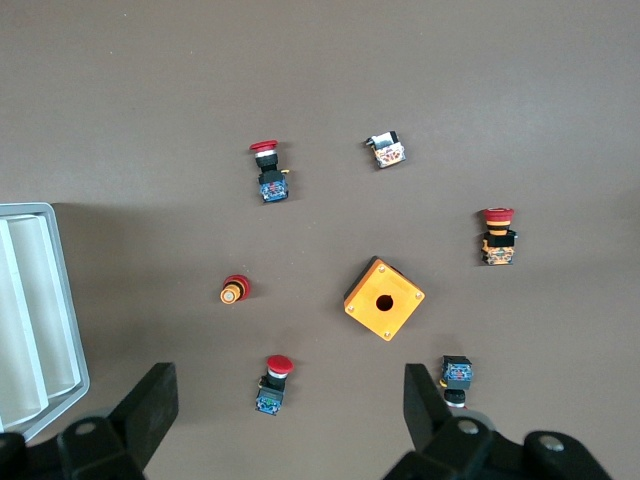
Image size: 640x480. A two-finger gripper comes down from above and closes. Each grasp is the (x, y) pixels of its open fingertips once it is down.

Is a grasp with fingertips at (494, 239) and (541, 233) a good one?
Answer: No

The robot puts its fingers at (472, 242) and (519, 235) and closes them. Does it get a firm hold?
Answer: Yes

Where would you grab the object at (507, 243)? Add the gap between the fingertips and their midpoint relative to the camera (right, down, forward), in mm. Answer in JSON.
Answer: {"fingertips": [[474, 237], [517, 234]], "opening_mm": 59, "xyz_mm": [238, -12, 529]}

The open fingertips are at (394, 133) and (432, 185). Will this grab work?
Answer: No

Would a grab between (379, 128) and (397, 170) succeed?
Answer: Yes

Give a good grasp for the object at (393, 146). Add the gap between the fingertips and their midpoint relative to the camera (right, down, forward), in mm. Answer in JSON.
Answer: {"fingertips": [[366, 159], [404, 140]], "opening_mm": 56, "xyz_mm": [83, -126, 516]}

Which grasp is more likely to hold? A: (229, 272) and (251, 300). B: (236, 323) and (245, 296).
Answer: A

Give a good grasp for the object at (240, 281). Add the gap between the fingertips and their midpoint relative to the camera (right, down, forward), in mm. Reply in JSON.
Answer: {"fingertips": [[225, 310], [245, 265]], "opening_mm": 71, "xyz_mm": [-122, 62, 540]}

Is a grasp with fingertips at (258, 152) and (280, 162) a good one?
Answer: No

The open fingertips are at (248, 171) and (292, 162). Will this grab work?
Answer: Yes

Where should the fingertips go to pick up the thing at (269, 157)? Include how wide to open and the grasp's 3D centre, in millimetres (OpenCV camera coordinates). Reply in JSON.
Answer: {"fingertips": [[253, 176], [291, 167]], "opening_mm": 52, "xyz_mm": [-68, -97, 523]}

